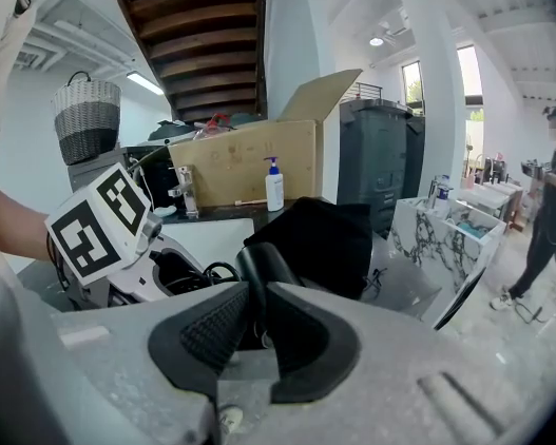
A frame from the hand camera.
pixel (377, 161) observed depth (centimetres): 86
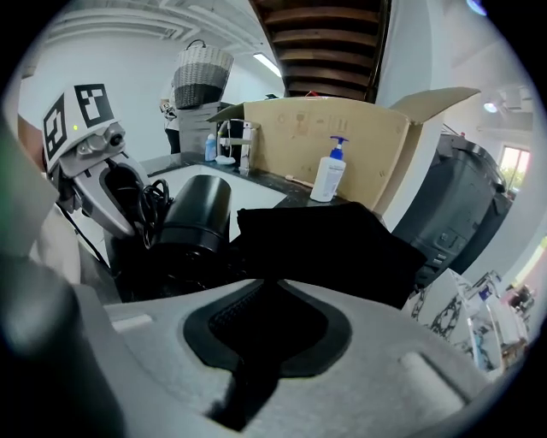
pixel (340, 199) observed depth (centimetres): 36
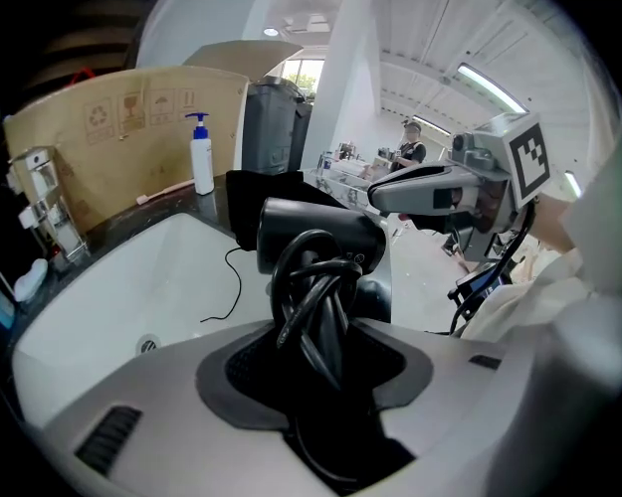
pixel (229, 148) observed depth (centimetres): 36
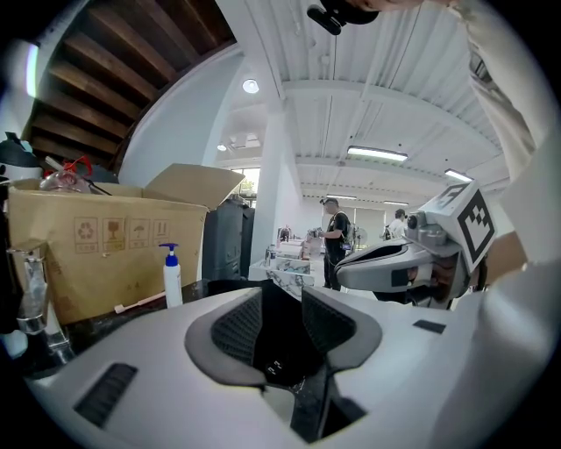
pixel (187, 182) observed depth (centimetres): 54
